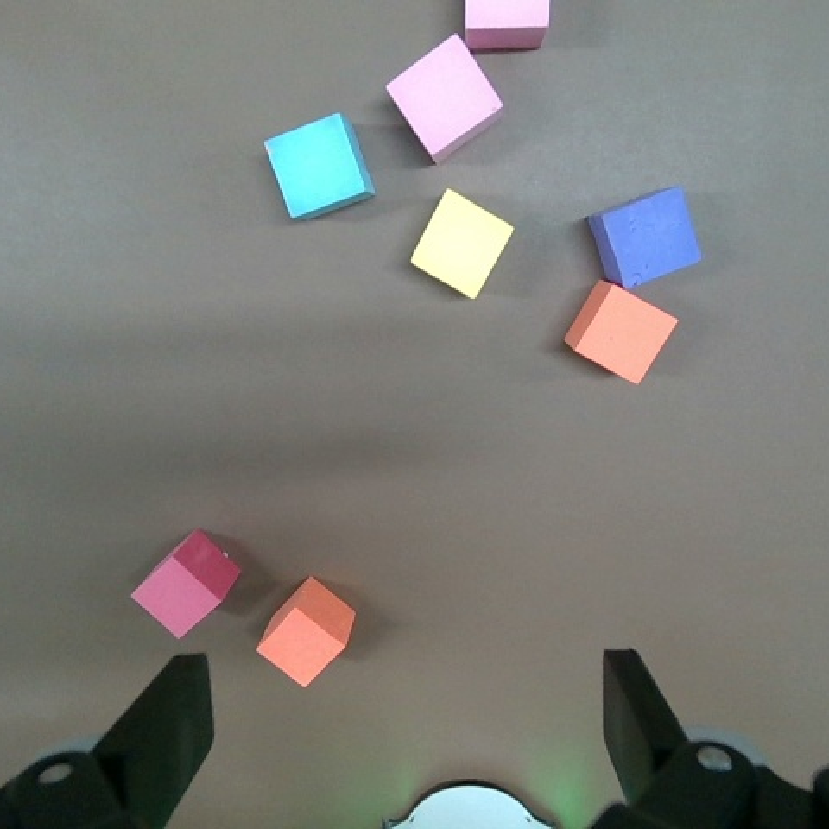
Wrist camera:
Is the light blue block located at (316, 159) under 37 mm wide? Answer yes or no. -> No
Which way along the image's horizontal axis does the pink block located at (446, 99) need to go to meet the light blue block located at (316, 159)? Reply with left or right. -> Left
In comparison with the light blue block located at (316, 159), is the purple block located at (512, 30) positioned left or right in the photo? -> Right
